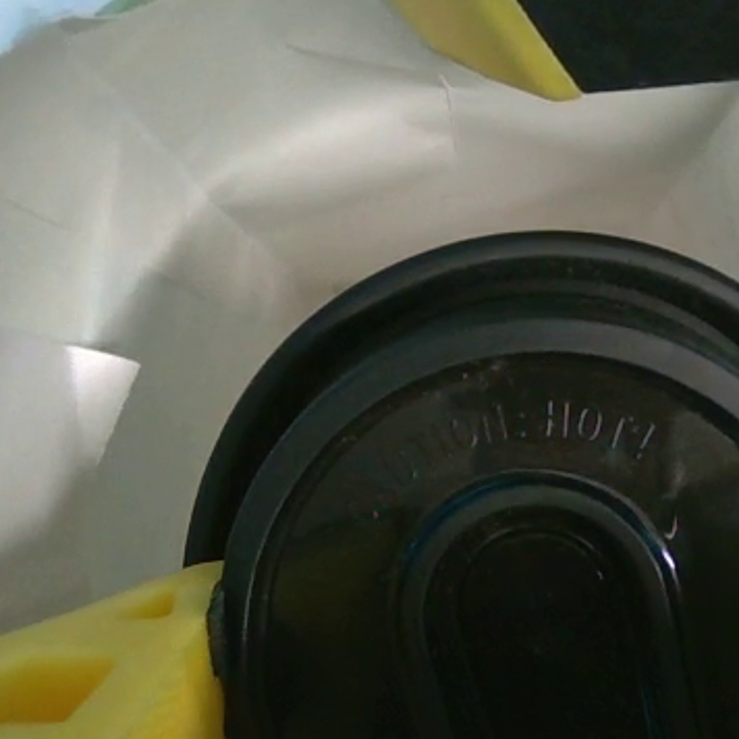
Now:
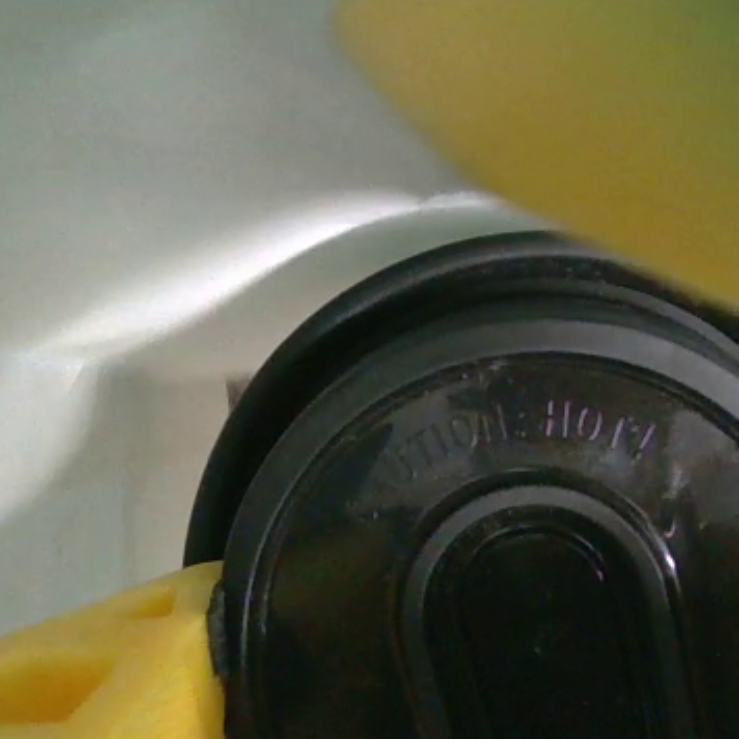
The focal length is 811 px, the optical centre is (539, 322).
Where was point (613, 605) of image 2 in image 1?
moved
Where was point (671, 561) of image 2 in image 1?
moved
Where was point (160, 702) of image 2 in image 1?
on the gripper
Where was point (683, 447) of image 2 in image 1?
moved
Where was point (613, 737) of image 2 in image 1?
moved
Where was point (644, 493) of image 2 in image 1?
moved
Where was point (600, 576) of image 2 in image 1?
moved
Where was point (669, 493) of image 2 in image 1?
moved
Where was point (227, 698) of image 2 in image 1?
on the gripper
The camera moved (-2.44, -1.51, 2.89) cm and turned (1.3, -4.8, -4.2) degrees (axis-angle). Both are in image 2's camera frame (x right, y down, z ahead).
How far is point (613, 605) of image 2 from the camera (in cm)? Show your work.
Match in image 1: it moved, so can't triangulate
Estimated depth ≈ 8.0 cm
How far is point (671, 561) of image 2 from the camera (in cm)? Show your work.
Match in image 1: it moved, so can't triangulate
Estimated depth ≈ 8.0 cm
